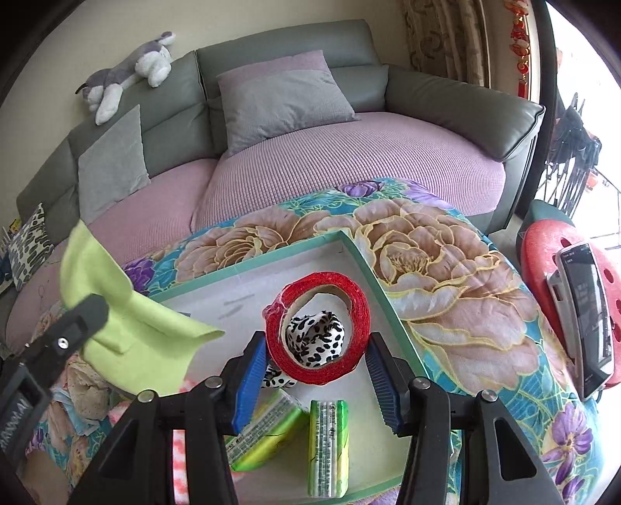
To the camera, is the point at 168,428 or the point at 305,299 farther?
the point at 305,299

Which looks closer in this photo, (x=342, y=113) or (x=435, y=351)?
(x=435, y=351)

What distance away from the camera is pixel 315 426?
0.393ft

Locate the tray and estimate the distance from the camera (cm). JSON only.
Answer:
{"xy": [386, 310], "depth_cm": 19.2}

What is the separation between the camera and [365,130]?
543 millimetres

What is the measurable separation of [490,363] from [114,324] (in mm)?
265

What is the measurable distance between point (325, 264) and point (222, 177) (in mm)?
421

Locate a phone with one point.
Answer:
(586, 311)

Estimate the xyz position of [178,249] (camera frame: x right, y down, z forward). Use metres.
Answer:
(-0.222, -0.040, 0.344)

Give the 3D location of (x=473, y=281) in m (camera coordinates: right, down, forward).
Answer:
(0.157, 0.007, 0.199)

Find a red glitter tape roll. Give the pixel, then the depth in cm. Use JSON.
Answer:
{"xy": [322, 330], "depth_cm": 15.1}

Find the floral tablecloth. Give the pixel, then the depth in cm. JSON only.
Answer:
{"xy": [446, 272], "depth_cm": 21.4}

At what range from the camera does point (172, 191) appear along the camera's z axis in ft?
1.822

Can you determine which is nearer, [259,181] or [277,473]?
[277,473]

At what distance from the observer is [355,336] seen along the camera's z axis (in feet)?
0.370

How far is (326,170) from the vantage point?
43.0 cm

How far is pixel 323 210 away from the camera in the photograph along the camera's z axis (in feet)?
1.093

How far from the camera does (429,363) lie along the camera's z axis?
165 millimetres

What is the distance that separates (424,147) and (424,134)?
0.093m

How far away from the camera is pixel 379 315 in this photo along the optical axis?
19.9cm

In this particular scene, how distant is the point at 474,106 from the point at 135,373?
88.7cm
